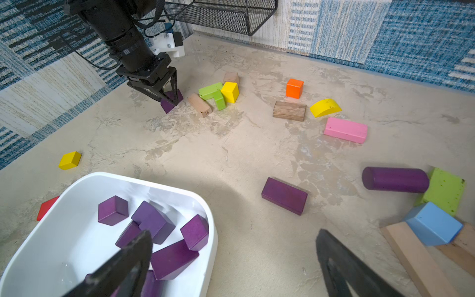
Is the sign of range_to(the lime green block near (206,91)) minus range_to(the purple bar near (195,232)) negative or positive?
Positive.

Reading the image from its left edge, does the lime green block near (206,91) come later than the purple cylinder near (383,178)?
No.

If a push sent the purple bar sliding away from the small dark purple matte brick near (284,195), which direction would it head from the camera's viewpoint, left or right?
Left.

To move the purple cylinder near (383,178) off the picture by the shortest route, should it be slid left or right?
Right.

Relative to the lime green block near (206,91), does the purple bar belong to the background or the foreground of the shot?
The foreground.

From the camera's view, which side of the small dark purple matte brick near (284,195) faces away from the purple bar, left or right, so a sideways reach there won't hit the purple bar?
Right.

